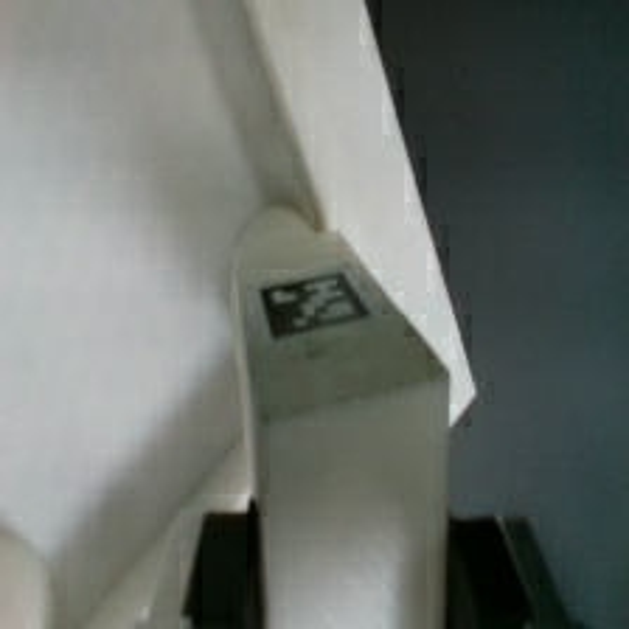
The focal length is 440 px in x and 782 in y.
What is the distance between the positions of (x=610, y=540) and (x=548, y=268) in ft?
0.284

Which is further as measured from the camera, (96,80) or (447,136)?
(447,136)

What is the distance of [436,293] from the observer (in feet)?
0.449

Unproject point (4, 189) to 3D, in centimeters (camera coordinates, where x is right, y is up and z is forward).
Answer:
(-9.5, 2.0, 13.4)

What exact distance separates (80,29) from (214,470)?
0.090 m

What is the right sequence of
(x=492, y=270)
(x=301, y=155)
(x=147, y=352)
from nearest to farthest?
(x=301, y=155) → (x=147, y=352) → (x=492, y=270)

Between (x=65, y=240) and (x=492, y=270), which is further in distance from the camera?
(x=492, y=270)

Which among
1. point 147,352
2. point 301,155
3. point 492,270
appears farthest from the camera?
point 492,270

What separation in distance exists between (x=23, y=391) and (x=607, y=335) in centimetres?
22.2

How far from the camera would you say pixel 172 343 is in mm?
151

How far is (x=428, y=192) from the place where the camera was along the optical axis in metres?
0.163

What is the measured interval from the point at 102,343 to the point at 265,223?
5.8 centimetres

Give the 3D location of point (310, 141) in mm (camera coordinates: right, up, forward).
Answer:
(-2, 26, 123)

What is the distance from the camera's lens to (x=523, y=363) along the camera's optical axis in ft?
0.597

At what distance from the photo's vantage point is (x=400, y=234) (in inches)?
5.17

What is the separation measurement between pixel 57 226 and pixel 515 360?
169 millimetres

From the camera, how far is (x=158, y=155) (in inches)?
5.53

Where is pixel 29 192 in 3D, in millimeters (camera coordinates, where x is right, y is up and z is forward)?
(-88, 20, 136)

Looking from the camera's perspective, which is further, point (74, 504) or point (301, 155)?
point (74, 504)

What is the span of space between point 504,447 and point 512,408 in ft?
0.033

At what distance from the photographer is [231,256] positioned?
14.9 cm

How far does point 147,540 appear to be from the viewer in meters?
0.159

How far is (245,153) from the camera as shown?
145 millimetres
